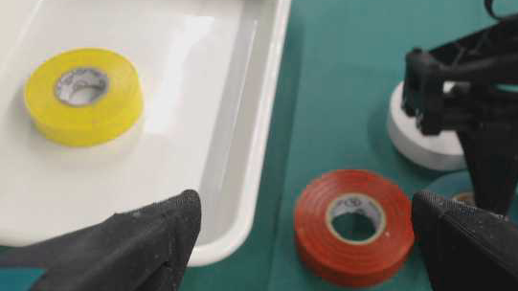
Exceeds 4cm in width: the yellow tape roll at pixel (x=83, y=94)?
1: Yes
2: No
1
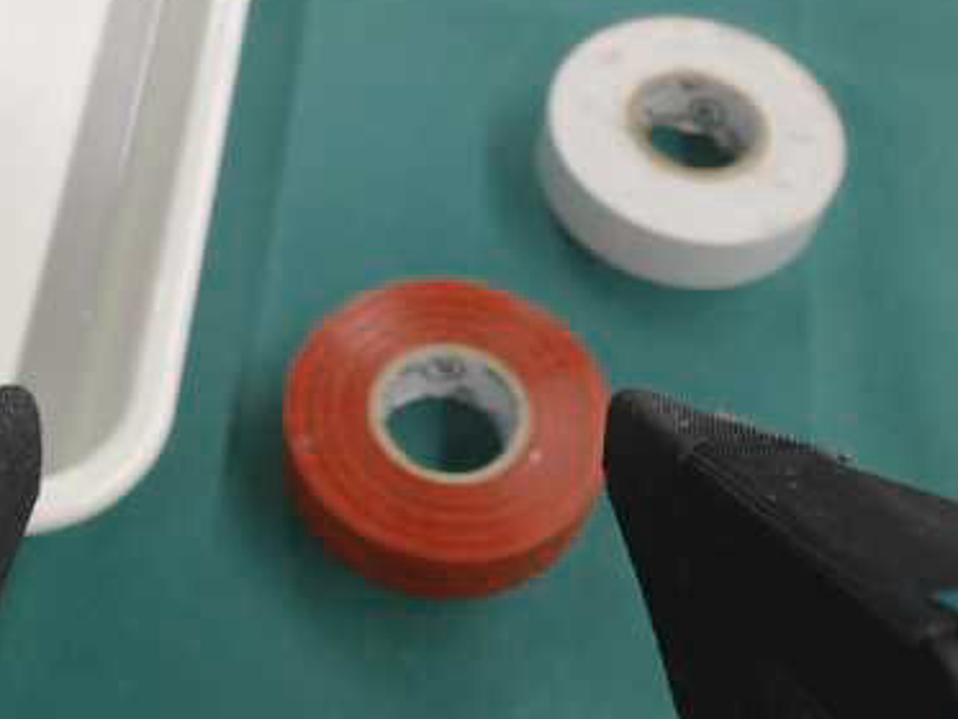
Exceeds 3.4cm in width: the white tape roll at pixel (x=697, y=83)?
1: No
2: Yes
2
